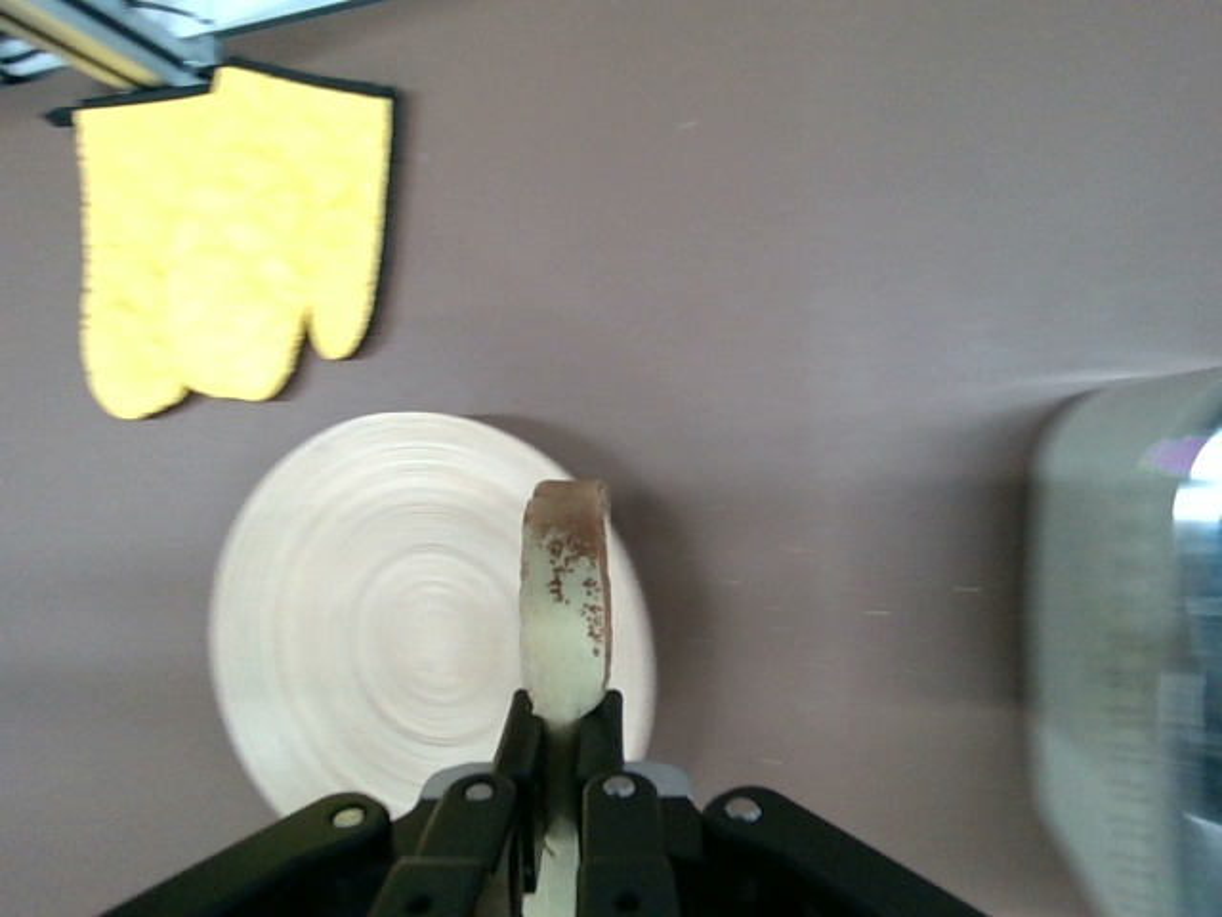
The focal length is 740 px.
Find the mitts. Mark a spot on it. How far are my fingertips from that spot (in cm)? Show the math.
Where the fingertips would meet: at (566, 730), depth ≈ 16.4 cm
Mitts: at (230, 230), depth ≈ 50.0 cm
Forward = object depth − fingertip depth = 50.0 − 16.4 = 33.6 cm
Right of the fingertips ≈ -25.2 cm
Down from the fingertips ≈ -21.7 cm
Total distance = √(forward² + right² + down²) = √(33.6² + (-25.2)² + (-21.7)²) = 47.3 cm
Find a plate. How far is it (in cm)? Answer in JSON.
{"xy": [365, 612], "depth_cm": 48.9}
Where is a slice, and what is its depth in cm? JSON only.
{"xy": [568, 602], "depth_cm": 14.8}
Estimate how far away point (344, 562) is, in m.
0.485
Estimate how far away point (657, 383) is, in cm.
45.1
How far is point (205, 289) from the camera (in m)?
0.504
